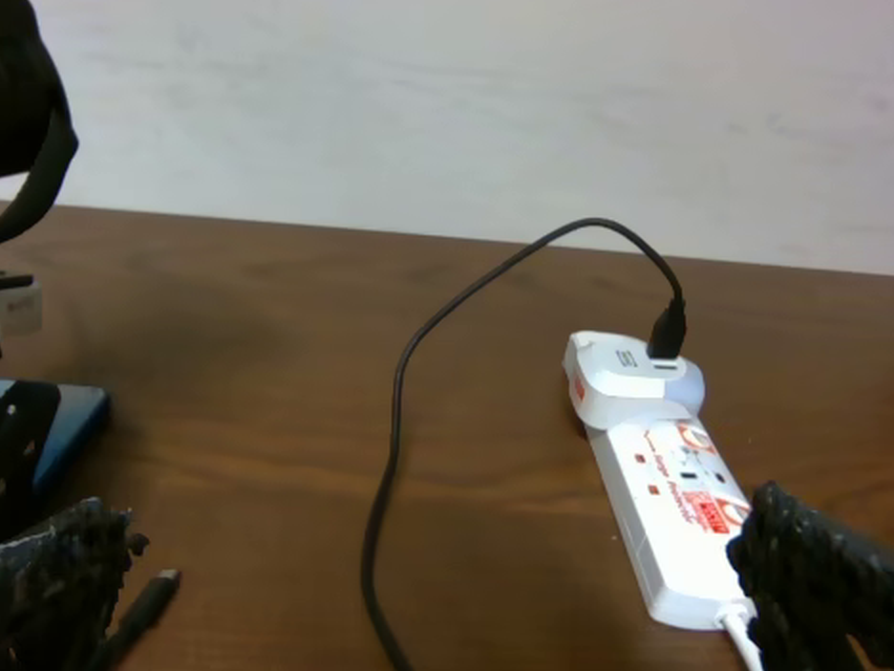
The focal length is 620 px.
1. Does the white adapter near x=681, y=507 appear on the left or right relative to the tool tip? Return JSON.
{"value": "right"}
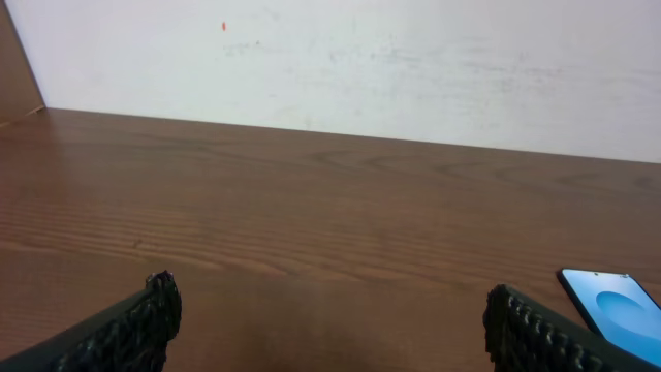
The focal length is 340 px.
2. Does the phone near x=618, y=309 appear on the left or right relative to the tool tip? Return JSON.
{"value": "right"}
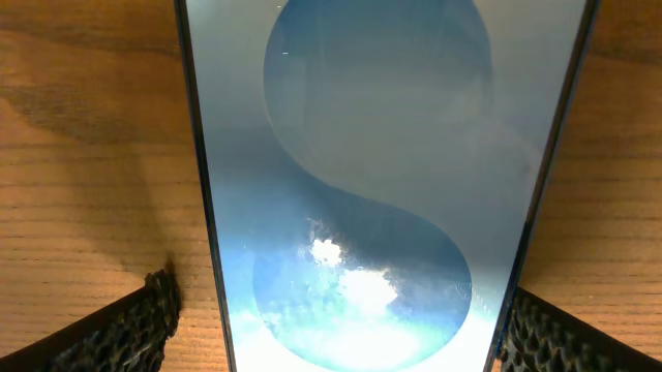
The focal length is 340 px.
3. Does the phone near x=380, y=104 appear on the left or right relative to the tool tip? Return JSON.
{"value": "right"}
